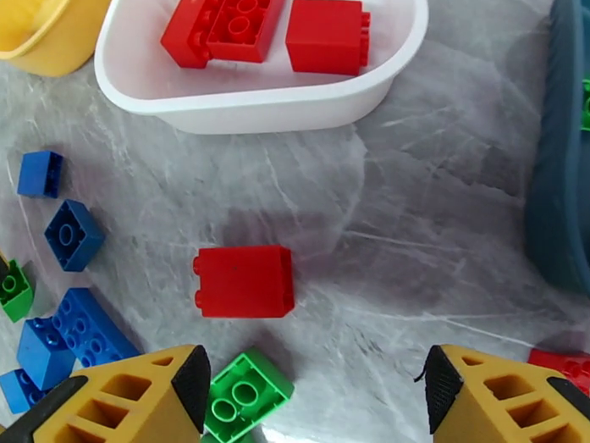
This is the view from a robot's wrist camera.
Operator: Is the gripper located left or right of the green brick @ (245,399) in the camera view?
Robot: right
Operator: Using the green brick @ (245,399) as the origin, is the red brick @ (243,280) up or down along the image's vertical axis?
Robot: up
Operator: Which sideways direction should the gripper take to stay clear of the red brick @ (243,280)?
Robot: right
